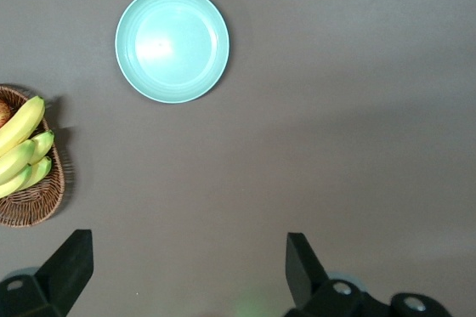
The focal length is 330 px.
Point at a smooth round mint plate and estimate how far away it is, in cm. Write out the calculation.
Pixel: (171, 34)
Edge pixels: (116, 45), (229, 45)
Size in the image = 229 - 116 = 113 px
Physical size ≈ 19.7 cm
Distance from the camera = focal length * physical size / size in the image = 330 * 19.7 / 113 = 57.5 cm
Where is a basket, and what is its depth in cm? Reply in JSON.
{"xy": [33, 204], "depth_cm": 64.7}
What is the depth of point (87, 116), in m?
0.62
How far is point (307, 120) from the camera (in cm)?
61.6
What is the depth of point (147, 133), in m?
0.63
